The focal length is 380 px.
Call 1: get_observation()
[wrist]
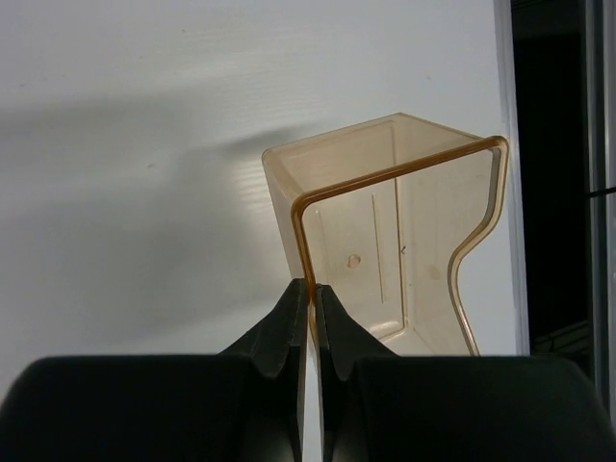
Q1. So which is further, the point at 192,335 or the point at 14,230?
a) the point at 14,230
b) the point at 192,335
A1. b) the point at 192,335

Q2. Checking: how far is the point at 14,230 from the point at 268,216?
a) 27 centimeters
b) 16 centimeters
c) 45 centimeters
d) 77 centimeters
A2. b) 16 centimeters

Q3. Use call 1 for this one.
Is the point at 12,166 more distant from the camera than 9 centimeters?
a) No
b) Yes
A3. b) Yes

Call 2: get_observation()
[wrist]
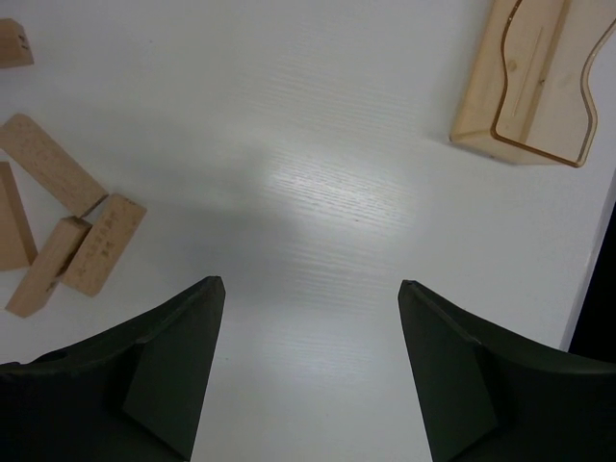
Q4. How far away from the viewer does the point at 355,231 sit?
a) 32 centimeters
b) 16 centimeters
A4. a) 32 centimeters

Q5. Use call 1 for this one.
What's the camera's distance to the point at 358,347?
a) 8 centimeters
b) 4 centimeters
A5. a) 8 centimeters

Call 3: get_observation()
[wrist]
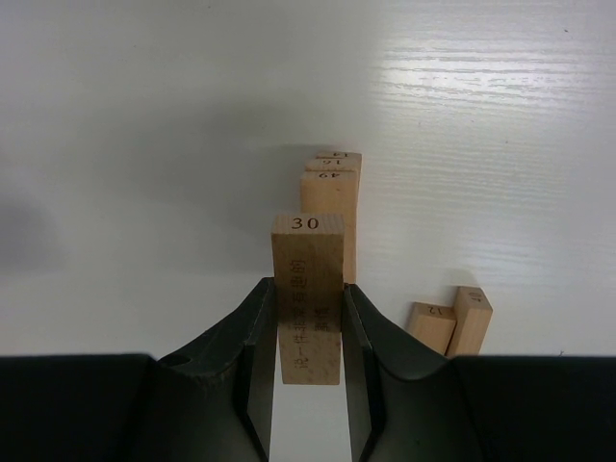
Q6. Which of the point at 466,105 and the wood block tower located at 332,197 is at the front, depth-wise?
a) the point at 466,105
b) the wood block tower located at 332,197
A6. b) the wood block tower located at 332,197

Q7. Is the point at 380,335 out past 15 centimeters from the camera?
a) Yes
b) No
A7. b) No

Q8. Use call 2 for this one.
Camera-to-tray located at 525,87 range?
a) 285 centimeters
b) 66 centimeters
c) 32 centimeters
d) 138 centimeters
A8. c) 32 centimeters

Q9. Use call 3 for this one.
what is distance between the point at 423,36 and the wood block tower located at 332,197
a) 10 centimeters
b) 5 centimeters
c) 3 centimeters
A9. a) 10 centimeters

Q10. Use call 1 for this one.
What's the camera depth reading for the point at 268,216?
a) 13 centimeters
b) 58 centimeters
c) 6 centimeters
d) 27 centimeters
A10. d) 27 centimeters

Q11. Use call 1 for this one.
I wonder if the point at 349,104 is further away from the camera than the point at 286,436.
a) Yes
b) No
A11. a) Yes

